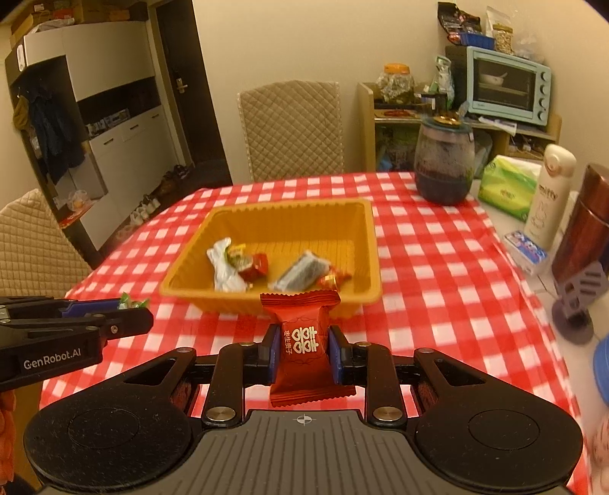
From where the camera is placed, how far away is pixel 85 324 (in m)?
0.113

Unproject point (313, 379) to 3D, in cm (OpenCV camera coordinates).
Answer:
(0.5, 5.5, 12.7)

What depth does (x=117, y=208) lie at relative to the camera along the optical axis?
205.0 centimetres

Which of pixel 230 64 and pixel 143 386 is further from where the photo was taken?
pixel 230 64

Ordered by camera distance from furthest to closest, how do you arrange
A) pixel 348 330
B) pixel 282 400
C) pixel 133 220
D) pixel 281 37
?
pixel 133 220 > pixel 281 37 > pixel 348 330 > pixel 282 400

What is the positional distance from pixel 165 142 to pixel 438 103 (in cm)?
279.4

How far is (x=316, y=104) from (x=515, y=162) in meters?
0.845

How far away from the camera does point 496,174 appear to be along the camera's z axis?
47.7 centimetres

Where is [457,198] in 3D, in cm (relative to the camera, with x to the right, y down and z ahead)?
(30.4, -12.7, 49.5)

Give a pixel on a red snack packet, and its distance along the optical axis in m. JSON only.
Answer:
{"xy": [303, 339], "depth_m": 0.130}

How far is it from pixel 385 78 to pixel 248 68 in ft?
2.131

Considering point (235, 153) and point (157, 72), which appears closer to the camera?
point (235, 153)

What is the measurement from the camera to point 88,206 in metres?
1.759

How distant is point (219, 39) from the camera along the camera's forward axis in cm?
102.6

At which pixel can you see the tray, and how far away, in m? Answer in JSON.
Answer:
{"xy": [289, 209], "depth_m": 0.458}

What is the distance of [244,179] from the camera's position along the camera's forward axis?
1.533 metres

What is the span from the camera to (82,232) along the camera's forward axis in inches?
67.01

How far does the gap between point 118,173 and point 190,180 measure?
917 millimetres

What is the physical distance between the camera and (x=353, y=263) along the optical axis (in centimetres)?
42.4

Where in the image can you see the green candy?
[131,302]
